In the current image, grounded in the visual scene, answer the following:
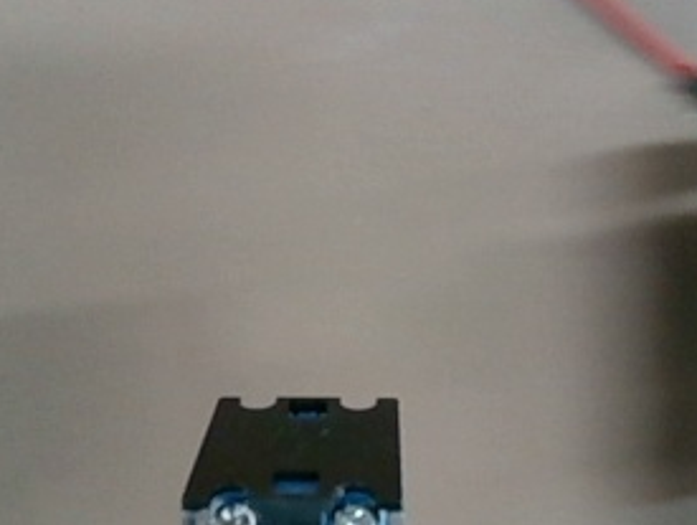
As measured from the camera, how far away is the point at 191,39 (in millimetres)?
250

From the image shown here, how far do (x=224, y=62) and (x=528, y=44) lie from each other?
0.264ft

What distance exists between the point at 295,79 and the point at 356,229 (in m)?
0.04

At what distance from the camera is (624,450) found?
304 mm

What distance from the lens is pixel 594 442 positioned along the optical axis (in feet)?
0.99

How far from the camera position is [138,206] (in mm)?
263

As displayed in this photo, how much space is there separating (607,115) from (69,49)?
14.4 centimetres

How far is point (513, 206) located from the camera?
10.81 inches

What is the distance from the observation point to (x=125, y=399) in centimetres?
28.1

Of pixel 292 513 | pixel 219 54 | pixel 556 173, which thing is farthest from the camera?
pixel 556 173

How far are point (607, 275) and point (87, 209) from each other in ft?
0.48

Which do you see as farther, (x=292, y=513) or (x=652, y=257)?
(x=652, y=257)

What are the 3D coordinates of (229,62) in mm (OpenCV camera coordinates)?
(-31, -52, 253)

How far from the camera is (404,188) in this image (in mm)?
269

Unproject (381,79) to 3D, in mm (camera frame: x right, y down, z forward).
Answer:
(9, -48, 259)

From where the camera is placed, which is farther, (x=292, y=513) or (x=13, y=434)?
(x=13, y=434)

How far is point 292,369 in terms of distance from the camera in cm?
28.4

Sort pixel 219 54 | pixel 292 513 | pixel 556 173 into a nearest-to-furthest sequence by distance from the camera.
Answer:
pixel 292 513
pixel 219 54
pixel 556 173

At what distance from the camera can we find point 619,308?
28.8 cm

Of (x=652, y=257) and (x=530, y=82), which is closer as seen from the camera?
(x=530, y=82)

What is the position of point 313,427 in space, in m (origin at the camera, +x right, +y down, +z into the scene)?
(-0.005, 0.023, 0.140)

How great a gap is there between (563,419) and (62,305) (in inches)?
5.94

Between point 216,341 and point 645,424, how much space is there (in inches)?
5.26
